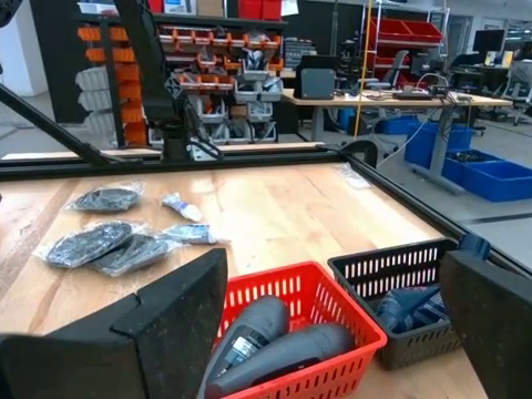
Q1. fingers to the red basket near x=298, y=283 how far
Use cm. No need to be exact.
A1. 22 centimeters

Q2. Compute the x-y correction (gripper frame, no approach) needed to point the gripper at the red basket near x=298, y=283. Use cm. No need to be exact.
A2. 1 centimeter to the left, then 13 centimeters down

